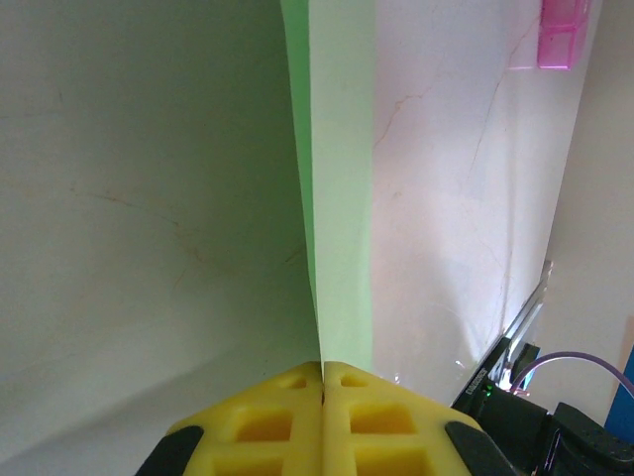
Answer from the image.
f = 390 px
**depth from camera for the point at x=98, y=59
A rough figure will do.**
Depth: 8 centimeters.

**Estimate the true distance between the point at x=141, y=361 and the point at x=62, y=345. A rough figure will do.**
It comes to 2 centimeters.

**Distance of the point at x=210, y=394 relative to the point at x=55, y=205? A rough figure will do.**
Somewhere around 8 centimeters.

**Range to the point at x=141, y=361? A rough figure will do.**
About 10 centimeters from the camera.

